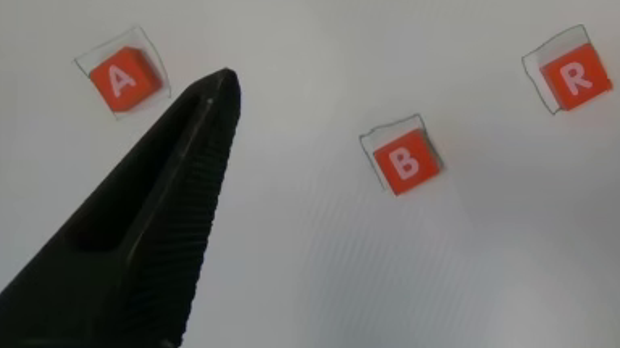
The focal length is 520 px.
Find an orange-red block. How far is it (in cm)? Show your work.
Pixel: (406, 158)
Edges: (383, 175), (431, 149)
Size in the image = sqrt((431 - 383)**2 + (175 - 149)**2) = 55 px
Actual size ~ 3.2 cm
Distance = focal length * actual size / size in the image = 520 * 3.2 / 55 = 30.3 cm
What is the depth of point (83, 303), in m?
0.07
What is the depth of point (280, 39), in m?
0.32
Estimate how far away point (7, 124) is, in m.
0.33
